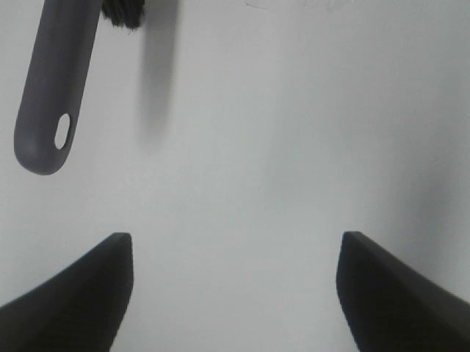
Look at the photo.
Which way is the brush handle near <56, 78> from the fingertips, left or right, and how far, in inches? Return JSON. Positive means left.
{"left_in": 4.0}
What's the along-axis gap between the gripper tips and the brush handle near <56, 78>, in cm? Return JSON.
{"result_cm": 12.2}
